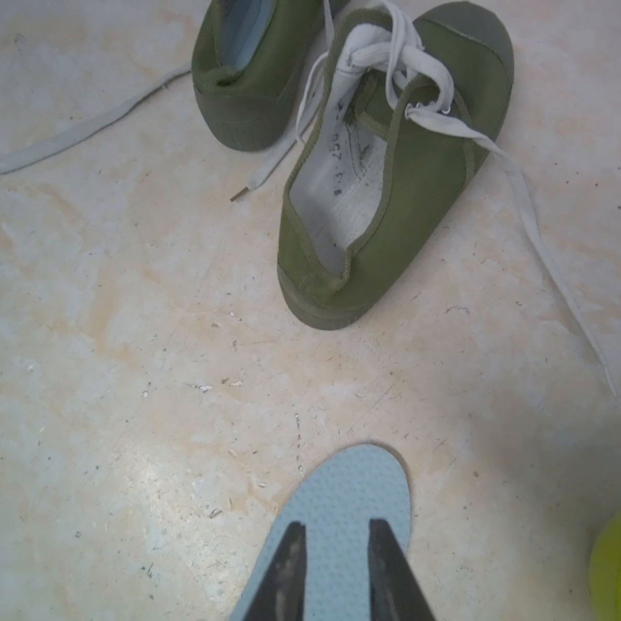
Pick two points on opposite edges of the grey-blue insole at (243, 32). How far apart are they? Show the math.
Real size ~ 2.7 cm
Edge pixels: (222, 29), (261, 36)
Apparent size = sqrt((261 - 222)**2 + (36 - 29)**2) = 40 px
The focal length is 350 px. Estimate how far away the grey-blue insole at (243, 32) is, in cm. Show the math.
Depth = focal length * real size / apparent size = 350 * 2.7 / 40 = 23.6 cm
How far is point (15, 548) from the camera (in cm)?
22.3
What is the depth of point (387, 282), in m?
0.22
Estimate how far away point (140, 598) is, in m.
0.21
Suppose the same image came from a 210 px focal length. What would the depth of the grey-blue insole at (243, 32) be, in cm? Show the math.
Depth = focal length * real size / apparent size = 210 * 2.7 / 40 = 14.2 cm
